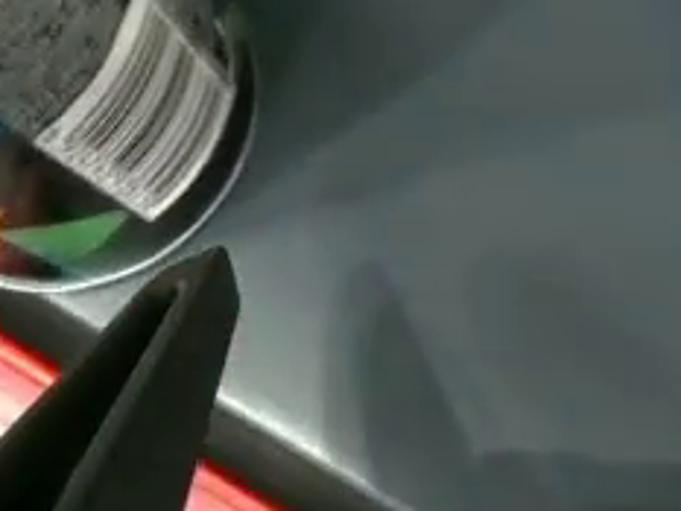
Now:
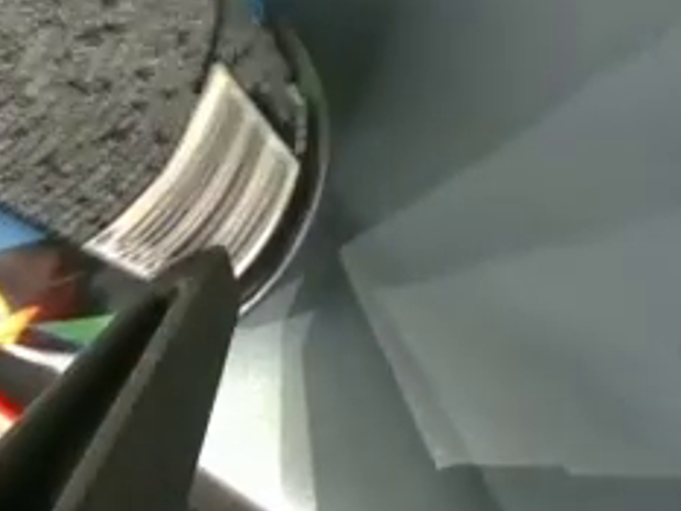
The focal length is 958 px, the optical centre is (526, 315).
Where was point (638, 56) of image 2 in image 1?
out of view
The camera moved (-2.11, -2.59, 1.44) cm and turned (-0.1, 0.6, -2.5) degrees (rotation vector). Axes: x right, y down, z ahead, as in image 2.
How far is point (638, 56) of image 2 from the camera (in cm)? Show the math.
Same point in image 1: out of view, so can't triangulate
Depth ~ 15.3 cm
